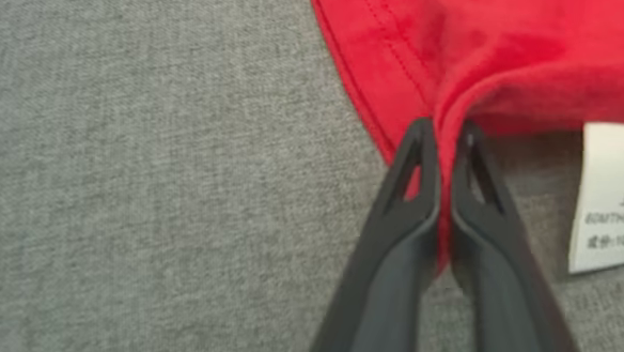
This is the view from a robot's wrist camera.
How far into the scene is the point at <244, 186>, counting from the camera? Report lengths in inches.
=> 5.0 in
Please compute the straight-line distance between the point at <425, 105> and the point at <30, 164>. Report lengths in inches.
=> 3.7 in
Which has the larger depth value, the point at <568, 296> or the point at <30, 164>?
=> The point at <30, 164>
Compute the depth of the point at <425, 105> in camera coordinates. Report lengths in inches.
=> 4.9 in
